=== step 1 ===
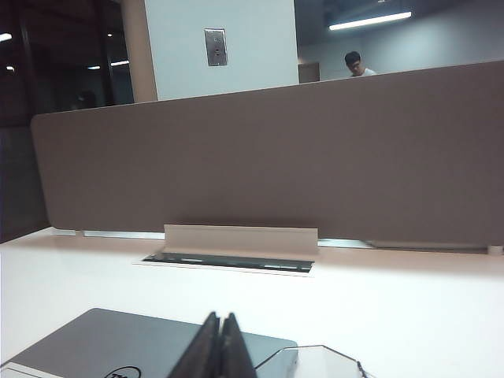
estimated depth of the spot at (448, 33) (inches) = 146.8
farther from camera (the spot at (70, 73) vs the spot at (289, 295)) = spot at (70, 73)
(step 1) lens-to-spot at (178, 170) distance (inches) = 33.4
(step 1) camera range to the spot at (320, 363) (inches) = 11.0
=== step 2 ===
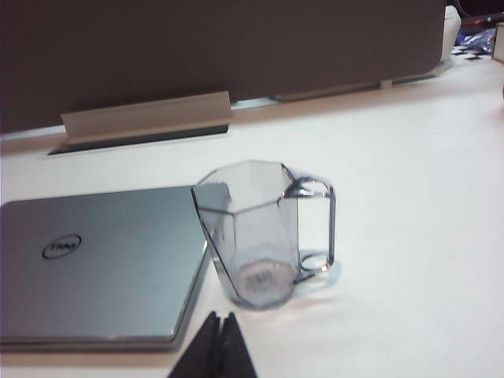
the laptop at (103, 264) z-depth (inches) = 13.7
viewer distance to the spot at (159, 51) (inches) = 28.4
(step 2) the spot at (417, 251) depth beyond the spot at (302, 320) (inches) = 1.8
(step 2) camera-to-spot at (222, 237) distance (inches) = 10.1
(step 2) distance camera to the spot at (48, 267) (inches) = 14.0
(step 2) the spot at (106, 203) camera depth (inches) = 17.9
